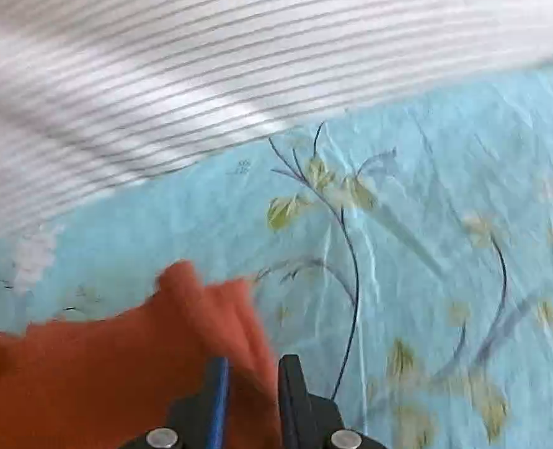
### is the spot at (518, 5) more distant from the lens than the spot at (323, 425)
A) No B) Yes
B

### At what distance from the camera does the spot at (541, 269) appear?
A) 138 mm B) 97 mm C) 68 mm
A

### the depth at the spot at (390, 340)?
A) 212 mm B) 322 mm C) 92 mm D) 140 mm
D

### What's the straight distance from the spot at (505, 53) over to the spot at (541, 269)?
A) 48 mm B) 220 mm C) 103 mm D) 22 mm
B

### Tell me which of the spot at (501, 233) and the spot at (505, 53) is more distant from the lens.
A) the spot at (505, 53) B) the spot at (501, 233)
A

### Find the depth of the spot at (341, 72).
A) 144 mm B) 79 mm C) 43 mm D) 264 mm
D

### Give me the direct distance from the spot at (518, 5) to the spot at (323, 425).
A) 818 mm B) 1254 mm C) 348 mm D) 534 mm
C

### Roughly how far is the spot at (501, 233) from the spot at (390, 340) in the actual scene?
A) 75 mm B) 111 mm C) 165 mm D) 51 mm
A

